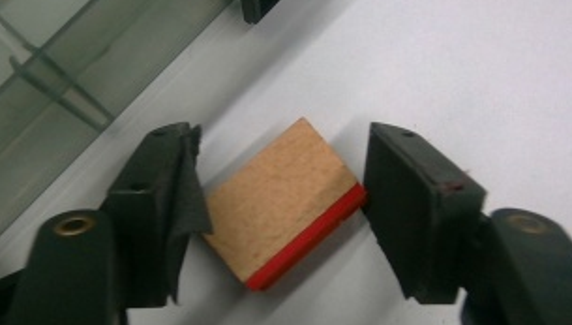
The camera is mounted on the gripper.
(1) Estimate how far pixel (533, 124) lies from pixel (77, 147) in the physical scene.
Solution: I'd say 4.8 inches.
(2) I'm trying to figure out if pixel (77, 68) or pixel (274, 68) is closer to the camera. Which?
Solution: Pixel (77, 68) is nearer the lens.
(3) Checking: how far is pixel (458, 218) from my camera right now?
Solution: 2.6 inches or so.
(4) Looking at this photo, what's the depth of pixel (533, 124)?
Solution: Its depth is about 4.6 inches.
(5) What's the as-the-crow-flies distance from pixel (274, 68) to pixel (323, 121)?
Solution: roughly 0.8 inches
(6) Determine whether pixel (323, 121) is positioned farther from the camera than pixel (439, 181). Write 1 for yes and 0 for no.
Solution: 1
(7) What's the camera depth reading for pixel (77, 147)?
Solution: 3.9 inches or so.
